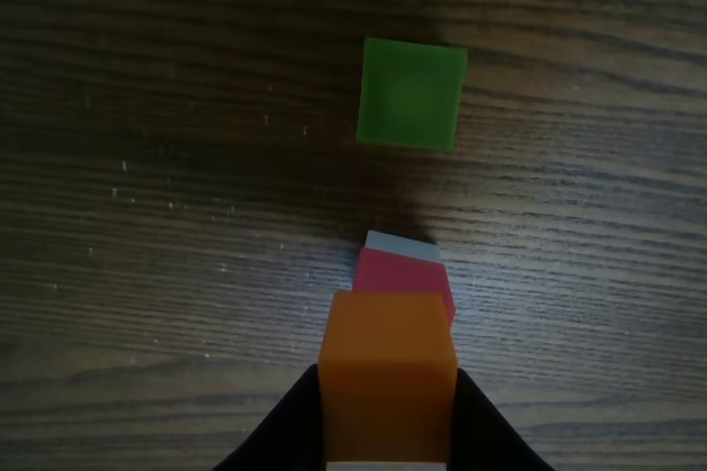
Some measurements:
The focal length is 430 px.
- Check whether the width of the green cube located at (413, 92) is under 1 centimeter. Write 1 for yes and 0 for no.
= 0
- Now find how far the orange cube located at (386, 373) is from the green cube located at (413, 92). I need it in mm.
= 69
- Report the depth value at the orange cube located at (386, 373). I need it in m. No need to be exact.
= 0.08
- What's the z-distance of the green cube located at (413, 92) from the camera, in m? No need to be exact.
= 0.11
